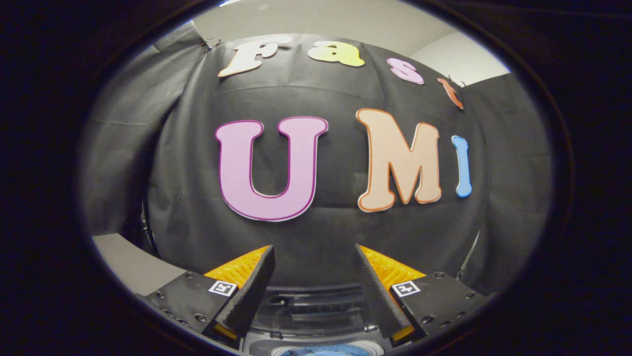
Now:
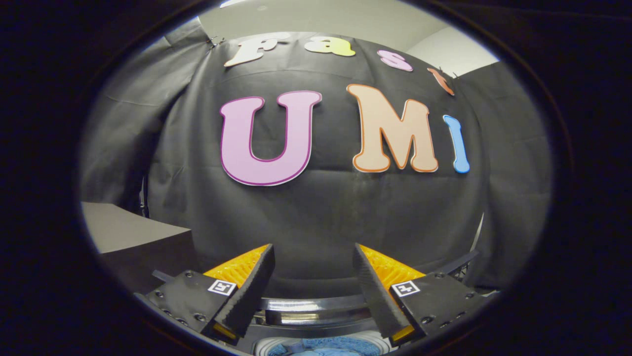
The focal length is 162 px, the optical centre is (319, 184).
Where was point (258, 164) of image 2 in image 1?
[260, 200]
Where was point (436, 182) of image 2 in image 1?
[437, 209]
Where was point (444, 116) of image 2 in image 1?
[453, 138]
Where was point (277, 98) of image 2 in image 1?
[278, 125]
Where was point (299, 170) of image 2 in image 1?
[303, 209]
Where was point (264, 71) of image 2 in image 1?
[263, 87]
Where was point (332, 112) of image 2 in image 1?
[338, 143]
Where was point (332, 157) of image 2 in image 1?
[337, 195]
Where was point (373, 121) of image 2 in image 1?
[381, 155]
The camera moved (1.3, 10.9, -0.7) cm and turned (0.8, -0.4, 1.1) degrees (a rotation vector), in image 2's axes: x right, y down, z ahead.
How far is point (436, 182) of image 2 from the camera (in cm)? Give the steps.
Same point in image 1: (437, 209)
Lens distortion: too large to triangulate
Estimated depth ≈ 43.3 cm
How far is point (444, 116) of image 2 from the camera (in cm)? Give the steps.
Same point in image 1: (453, 138)
Lens distortion: too large to triangulate
Estimated depth ≈ 46.6 cm
